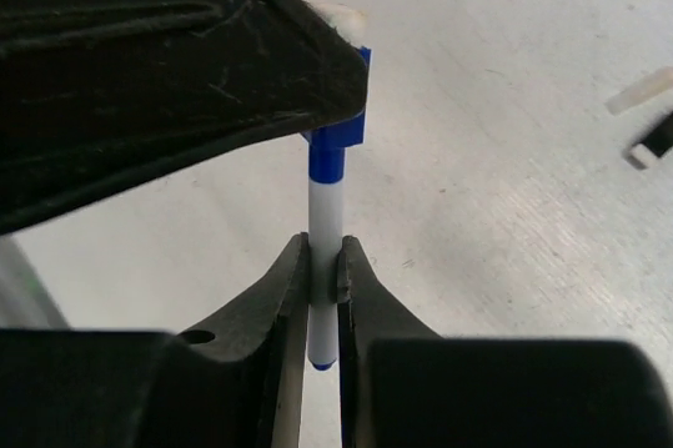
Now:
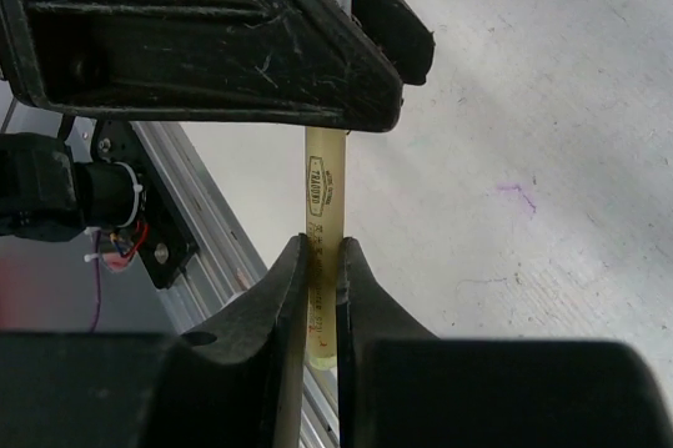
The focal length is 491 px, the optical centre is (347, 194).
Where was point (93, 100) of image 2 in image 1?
moved
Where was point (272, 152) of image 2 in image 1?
[155, 292]
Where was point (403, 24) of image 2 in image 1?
moved
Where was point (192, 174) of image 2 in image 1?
[25, 305]
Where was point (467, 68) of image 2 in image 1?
[415, 228]
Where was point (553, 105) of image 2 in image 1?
[508, 282]
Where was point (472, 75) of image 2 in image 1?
[420, 237]
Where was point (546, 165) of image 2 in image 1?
hidden
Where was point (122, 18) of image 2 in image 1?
moved
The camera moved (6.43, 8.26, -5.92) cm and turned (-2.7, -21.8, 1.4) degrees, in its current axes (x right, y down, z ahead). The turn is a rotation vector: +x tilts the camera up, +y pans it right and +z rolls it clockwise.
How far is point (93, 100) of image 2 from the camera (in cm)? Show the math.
In image 1: it moved, so can't triangulate
Depth ≈ 11.2 cm
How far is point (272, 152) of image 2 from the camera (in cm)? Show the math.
In image 1: (155, 292)
Lens distortion: small
Without the rotation = (155, 292) rotated by (2.7, 21.8, -1.4) degrees = (353, 264)
Shift in y = 264 - 152 = 112 px
Pixels from centre = 264 - 194 = 70 px
Depth = (focal length × move down - pixels from centre × move ahead) / shift = (491 × 8.26 - 70 × (-5.92)) / 112 = (4055.66 - (-414.4)) / 112 = 4470.06 / 112 = 39.9 cm
